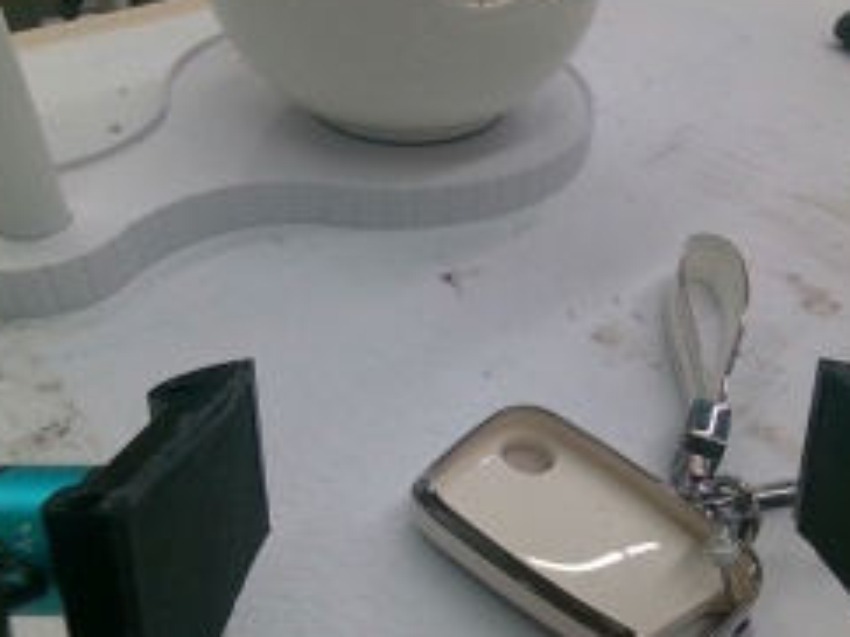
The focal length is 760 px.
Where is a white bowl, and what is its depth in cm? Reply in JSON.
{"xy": [407, 57], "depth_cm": 22.1}
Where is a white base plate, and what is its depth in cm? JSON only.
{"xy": [232, 162], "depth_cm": 24.9}
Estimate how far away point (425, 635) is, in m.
0.150
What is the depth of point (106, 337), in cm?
20.5
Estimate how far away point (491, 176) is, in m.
0.256
